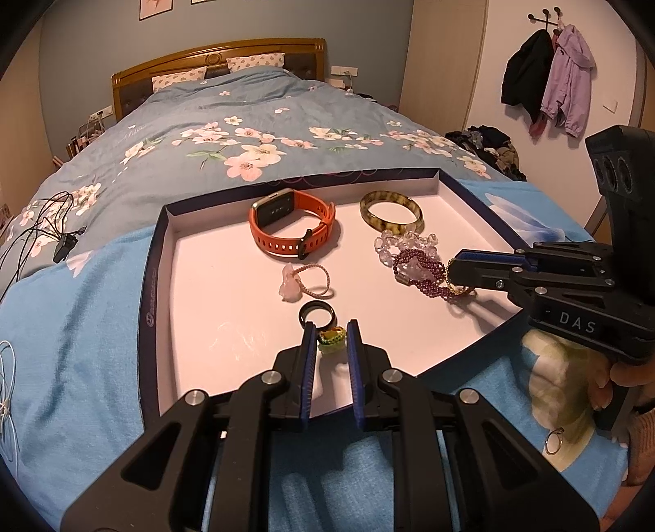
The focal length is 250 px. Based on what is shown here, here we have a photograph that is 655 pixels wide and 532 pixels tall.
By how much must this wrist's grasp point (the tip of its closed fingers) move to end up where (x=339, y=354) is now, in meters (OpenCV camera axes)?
(0.005, 0.017, 0.009)

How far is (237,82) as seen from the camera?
4.172ft

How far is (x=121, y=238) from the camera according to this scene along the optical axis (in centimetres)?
18.6

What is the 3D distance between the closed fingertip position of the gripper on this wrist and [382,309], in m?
0.048

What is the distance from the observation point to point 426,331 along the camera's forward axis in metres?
0.153

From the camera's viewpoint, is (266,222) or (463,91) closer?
(266,222)

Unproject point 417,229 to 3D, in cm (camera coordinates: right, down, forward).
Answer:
(8.2, -3.3, 22.5)

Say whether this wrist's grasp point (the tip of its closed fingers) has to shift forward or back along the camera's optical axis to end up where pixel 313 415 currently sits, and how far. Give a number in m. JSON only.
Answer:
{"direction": "back", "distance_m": 0.018}

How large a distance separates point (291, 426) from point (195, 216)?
191 millimetres

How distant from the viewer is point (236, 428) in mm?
55

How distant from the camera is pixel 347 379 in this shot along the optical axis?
12.9 centimetres

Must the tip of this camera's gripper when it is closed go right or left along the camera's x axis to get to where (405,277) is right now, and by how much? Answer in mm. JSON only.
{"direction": "right", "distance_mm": 55}

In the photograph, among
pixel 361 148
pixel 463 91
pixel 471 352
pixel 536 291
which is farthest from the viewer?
pixel 463 91

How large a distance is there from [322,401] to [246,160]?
42.8 centimetres

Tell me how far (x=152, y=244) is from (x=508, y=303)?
281 mm

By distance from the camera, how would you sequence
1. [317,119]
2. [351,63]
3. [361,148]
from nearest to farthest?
1. [361,148]
2. [317,119]
3. [351,63]

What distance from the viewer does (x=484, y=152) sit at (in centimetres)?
122.5

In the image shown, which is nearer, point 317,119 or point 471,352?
point 471,352

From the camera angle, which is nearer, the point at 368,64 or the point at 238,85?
the point at 238,85

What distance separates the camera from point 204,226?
7.98 inches

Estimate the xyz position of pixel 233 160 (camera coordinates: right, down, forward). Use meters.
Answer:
(-0.178, -0.190, 0.410)

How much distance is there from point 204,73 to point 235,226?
1946mm

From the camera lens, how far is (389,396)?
0.240 ft

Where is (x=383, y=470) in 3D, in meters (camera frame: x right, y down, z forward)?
(0.027, 0.104, 0.093)

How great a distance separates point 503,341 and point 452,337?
0.046m

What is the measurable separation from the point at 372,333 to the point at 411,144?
70.2 centimetres

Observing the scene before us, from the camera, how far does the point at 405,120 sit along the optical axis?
916mm
